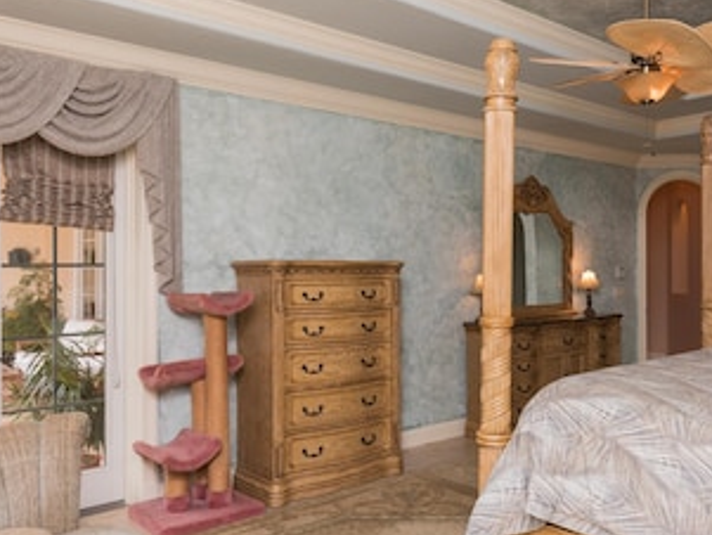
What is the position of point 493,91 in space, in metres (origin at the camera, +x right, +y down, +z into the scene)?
(0.58, -0.73, 2.89)

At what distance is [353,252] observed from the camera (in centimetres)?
490

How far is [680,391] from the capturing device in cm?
255

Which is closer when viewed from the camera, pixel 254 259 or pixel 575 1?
pixel 575 1

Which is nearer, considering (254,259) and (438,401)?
(254,259)

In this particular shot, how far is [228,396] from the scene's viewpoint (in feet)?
13.9

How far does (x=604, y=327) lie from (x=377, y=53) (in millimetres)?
3252

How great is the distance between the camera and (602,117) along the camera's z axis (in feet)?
18.0

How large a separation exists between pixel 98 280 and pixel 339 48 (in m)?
1.85

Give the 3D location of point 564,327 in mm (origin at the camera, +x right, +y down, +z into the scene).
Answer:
(1731, 495, 5645)

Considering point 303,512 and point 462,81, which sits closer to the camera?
point 303,512

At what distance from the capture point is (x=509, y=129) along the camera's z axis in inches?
113

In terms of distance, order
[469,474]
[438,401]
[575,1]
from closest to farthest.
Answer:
1. [575,1]
2. [469,474]
3. [438,401]

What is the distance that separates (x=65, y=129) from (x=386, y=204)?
2124 mm

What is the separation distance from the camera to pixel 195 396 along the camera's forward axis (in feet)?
13.6

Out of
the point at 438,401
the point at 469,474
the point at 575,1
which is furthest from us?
the point at 438,401

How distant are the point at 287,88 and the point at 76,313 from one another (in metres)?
1.79

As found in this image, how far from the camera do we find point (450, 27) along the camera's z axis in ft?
12.5

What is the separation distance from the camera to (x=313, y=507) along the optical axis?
154 inches

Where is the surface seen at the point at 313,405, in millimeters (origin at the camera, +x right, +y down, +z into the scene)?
(-219, 796, 4160)

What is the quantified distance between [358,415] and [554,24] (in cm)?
262

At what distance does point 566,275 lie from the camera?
20.4 feet

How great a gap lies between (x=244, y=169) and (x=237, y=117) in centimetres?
31
